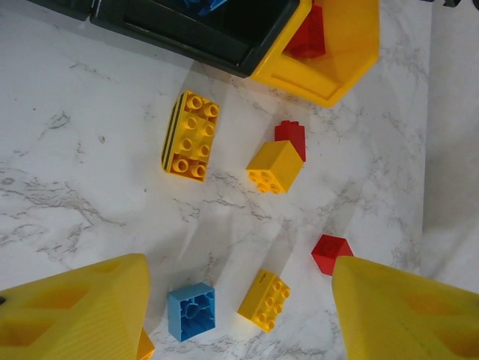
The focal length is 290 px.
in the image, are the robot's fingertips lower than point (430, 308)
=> No.
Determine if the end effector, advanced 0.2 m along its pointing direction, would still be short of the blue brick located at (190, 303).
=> No.
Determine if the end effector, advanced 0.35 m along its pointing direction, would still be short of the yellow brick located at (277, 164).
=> No.
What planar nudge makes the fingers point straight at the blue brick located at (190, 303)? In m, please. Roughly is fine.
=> 0.04 m to the left, then 0.12 m down.
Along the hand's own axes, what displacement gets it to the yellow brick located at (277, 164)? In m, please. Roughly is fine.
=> 0.03 m to the right, then 0.04 m down, then 0.17 m forward.
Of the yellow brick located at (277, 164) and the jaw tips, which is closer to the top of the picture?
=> The yellow brick located at (277, 164).
